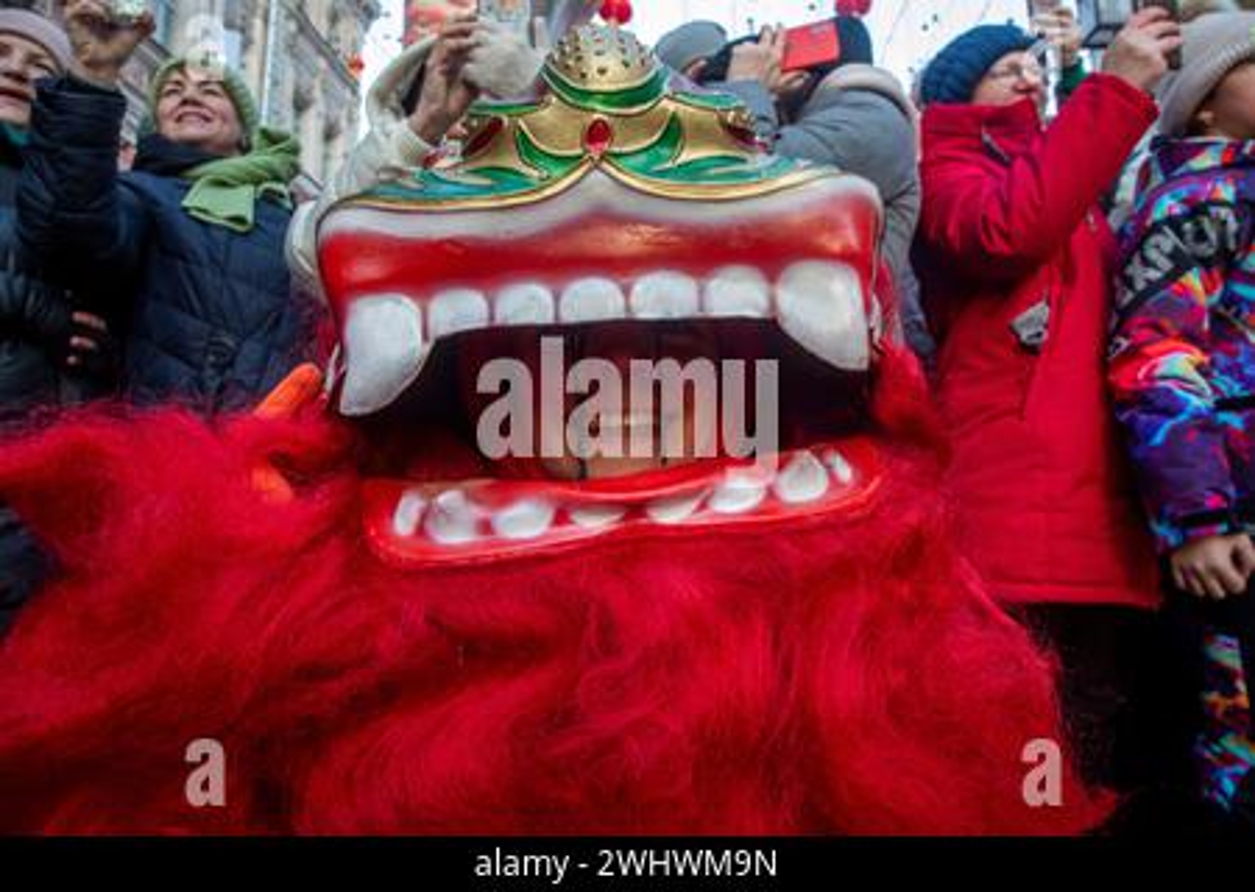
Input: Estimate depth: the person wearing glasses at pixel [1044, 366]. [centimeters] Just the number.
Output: 273.9
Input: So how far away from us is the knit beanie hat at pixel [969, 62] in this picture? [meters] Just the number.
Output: 3.017
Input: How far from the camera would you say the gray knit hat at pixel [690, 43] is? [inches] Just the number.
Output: 136.4
